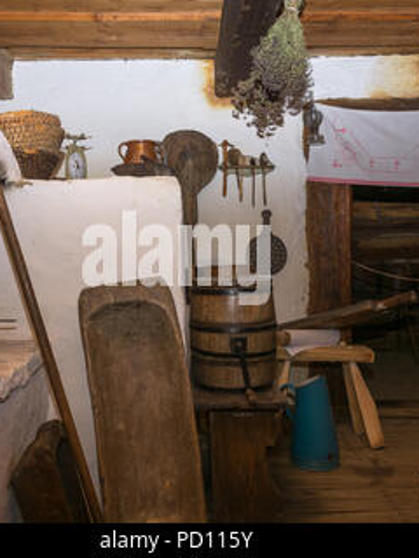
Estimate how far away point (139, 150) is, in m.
3.08
